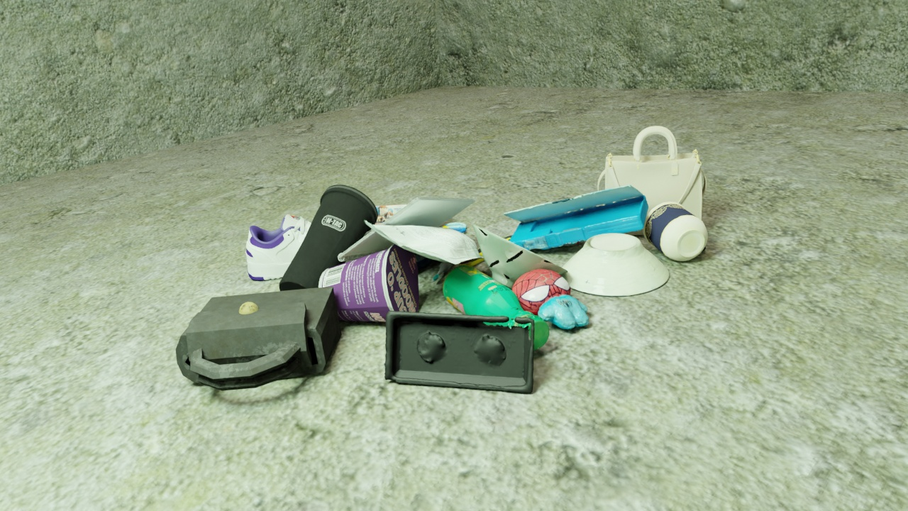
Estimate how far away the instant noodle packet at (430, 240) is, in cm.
102.2
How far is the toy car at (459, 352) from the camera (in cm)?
83.2
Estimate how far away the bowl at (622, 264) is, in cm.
106.6
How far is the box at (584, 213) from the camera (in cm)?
116.0
